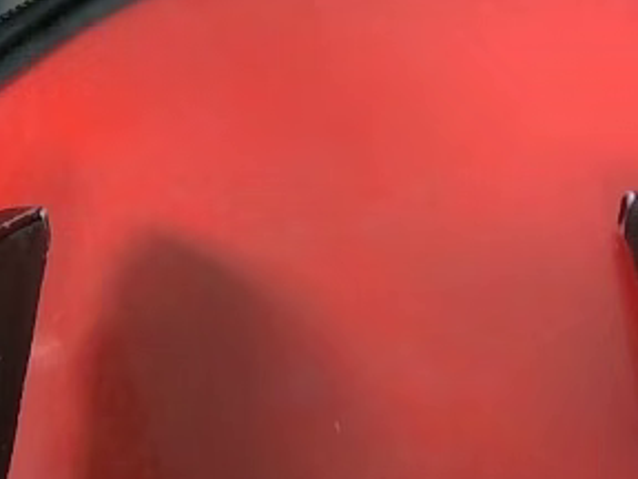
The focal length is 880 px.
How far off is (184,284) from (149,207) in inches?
0.49

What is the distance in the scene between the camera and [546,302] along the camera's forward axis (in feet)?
0.346

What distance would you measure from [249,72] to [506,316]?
1.90 inches

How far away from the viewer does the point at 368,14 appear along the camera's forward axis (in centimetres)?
12.7

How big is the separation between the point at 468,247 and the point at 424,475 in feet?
0.090

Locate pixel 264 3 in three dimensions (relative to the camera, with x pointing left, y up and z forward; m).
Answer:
(0.008, 0.035, 0.128)

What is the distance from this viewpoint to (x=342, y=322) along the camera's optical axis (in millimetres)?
105

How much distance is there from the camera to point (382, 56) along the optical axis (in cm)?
12.3

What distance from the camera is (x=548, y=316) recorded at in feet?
0.343

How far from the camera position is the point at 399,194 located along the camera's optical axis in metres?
0.112

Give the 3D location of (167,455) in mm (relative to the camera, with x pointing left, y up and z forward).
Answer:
(17, -24, 100)

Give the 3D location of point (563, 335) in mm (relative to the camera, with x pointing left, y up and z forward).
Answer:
(-27, -11, 104)

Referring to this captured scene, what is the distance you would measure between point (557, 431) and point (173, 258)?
0.048 metres

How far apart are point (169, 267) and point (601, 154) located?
57mm

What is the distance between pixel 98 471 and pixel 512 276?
5.3 cm

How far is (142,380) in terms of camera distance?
0.341 ft

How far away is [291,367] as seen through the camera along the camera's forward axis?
0.339 feet

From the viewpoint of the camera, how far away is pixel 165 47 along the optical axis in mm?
125
